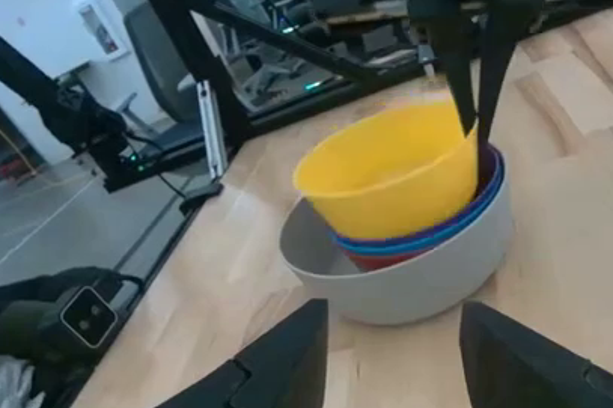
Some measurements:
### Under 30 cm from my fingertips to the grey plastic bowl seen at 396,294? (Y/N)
Y.

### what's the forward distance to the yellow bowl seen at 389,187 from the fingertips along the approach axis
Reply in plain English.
The gripper's remaining advance to be level with the yellow bowl seen at 389,187 is 15.4 cm.

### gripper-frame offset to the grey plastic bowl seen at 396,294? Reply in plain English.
In the end effector's own frame, reaching the grey plastic bowl seen at 396,294 takes a move of 1.1 cm to the right, 7.3 cm down and 15.1 cm forward.

